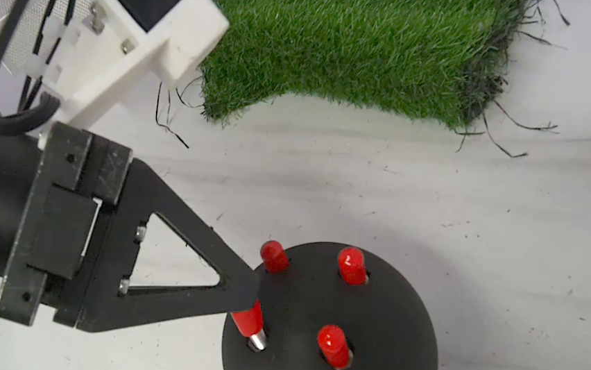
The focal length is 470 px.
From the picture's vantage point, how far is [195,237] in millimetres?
187

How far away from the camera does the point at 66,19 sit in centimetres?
18.0

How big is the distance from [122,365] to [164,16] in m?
0.281

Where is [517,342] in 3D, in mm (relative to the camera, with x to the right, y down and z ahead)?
(134, 94, 322)

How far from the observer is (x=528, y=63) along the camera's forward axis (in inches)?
18.60

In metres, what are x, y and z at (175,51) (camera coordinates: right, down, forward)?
(-0.050, -0.050, 0.193)

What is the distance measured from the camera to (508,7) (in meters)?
0.490

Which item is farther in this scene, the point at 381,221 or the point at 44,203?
the point at 381,221

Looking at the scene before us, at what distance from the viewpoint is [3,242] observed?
15.2 centimetres

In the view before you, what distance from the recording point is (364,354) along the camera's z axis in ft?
0.730

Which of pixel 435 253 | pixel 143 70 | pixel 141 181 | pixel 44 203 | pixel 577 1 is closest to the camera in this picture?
pixel 44 203

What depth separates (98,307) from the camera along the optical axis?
0.512ft

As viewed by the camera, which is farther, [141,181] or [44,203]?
[141,181]

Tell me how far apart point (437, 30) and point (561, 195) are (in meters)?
0.152

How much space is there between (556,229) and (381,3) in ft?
0.874

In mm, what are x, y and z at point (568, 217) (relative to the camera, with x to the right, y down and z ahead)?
(179, 25, 372)

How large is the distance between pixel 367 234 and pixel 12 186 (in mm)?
291

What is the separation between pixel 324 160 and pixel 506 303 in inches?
7.41

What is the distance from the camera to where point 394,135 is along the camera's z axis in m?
0.457

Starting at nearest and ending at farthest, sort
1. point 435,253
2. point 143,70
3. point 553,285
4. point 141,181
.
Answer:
point 141,181 < point 143,70 < point 553,285 < point 435,253

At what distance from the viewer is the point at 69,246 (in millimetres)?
140

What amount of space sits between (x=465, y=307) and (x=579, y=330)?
0.198 feet
